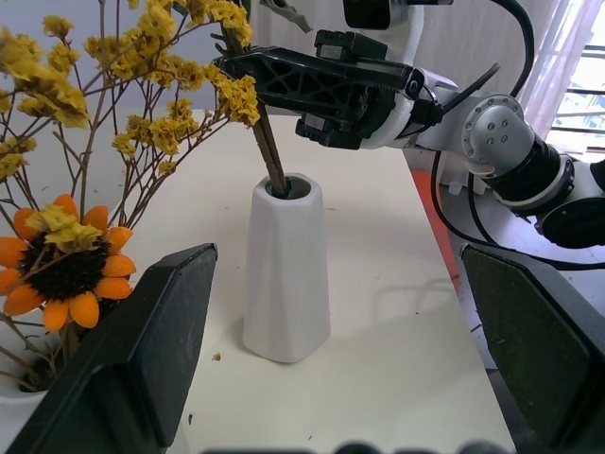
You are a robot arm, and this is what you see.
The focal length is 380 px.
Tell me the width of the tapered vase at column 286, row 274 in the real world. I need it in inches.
About 2.3 inches.
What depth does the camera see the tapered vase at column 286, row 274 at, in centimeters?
About 25.7 centimeters.
